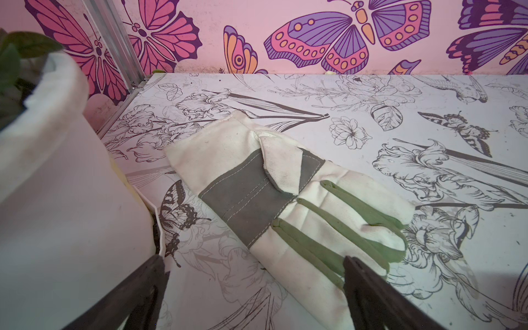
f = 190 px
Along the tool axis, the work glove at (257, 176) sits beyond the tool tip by 12.4 cm.
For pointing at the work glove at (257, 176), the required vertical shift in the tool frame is down.
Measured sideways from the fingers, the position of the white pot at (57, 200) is 8.5 cm to the left.
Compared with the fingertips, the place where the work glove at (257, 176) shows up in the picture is higher.
